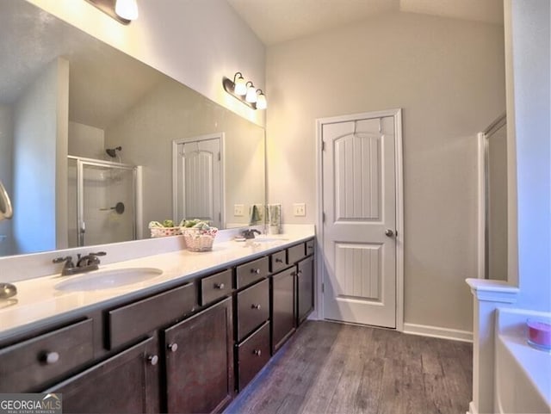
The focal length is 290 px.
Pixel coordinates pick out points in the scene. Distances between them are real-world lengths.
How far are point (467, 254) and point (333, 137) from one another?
1.52 m

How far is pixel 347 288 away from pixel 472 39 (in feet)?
7.73

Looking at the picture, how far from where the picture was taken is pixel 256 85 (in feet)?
9.55

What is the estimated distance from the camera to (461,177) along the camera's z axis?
92.4 inches

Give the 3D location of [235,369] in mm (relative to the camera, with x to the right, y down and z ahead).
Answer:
(-207, 843, 1479)

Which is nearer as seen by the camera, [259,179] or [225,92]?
[225,92]

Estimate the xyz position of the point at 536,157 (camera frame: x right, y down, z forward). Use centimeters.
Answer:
(119, -22, 130)

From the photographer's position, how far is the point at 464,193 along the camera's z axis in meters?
2.35

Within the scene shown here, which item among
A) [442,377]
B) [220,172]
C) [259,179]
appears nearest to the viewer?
[442,377]

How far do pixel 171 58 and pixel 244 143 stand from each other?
104 cm

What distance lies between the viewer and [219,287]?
136 cm

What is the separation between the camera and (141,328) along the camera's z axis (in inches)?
38.4

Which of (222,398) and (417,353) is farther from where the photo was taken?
(417,353)

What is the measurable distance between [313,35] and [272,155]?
4.10ft

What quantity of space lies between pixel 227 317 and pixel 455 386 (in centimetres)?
148

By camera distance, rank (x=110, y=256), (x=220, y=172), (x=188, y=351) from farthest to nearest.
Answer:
1. (x=220, y=172)
2. (x=110, y=256)
3. (x=188, y=351)

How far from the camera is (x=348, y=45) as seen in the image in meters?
2.73

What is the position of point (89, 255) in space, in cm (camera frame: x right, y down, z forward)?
(-84, 22, 129)

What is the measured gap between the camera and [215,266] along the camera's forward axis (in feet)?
4.35

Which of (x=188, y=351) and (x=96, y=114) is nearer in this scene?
(x=188, y=351)

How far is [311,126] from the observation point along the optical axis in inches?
112

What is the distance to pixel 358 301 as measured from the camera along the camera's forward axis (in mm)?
2664

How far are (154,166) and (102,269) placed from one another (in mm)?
706
